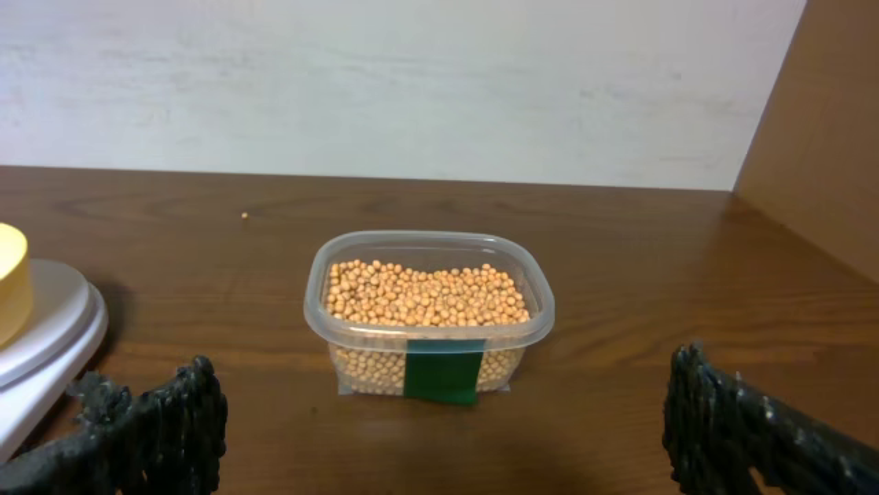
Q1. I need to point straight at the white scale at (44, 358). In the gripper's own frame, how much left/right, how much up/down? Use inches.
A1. Left: 9.3 inches, down: 4.0 inches.

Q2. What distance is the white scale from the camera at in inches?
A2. 10.4 inches.

